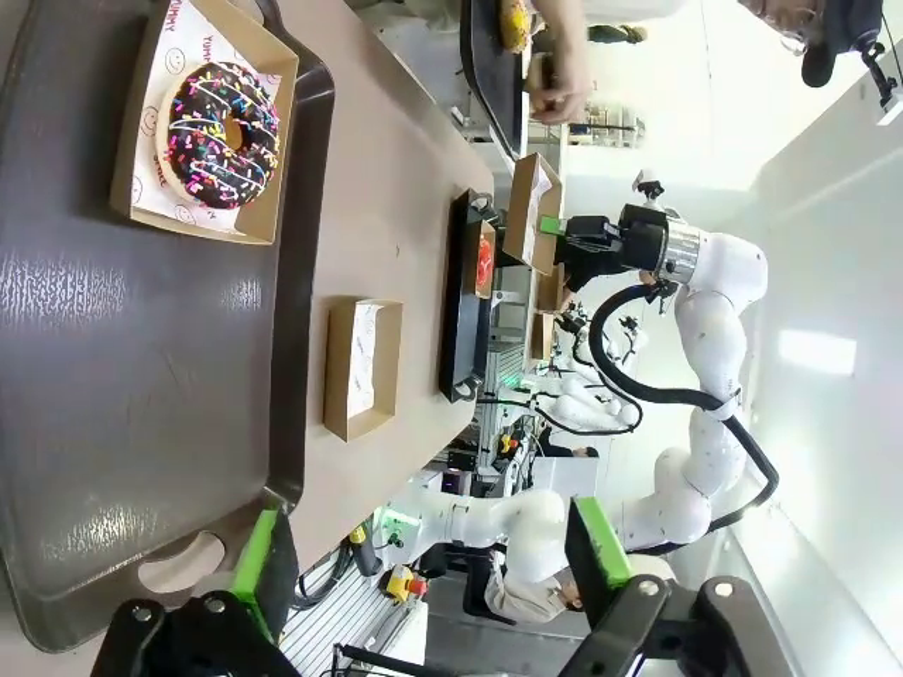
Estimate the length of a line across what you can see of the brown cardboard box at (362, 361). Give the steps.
Physical span: about 15.7 cm
Opposite edges: (357, 435), (367, 299)
Span in pixels = sqrt((367 - 357)^2 + (435 - 299)^2) = 136 px
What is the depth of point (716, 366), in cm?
65.1
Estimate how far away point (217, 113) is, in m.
0.253
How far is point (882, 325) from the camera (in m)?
1.982
